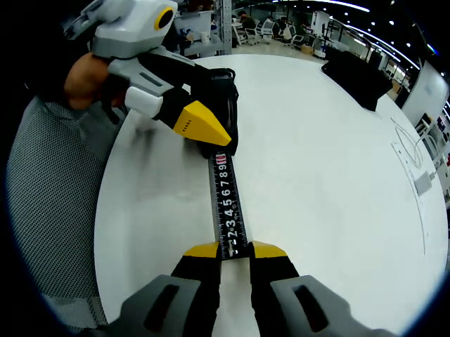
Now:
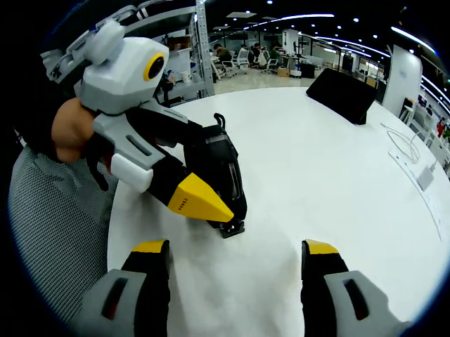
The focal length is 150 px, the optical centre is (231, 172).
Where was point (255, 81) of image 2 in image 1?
[276, 52]
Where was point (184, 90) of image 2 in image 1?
[201, 49]
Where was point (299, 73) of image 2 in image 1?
[323, 54]
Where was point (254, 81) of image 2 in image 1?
[276, 53]
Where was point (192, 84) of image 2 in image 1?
[210, 44]
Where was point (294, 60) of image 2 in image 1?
[320, 41]
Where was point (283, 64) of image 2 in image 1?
[308, 43]
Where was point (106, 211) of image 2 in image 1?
[107, 150]
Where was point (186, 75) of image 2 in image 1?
[205, 35]
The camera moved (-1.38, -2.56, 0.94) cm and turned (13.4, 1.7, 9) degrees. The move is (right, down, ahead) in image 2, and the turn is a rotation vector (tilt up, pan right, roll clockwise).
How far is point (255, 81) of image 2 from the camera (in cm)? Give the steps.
Same point in image 1: (276, 52)
Lens distortion: too large to triangulate
Estimated depth ≈ 322.5 cm
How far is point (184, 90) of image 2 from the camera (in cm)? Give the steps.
Same point in image 1: (201, 49)
Lens distortion: too large to triangulate
Estimated depth ≈ 81.6 cm
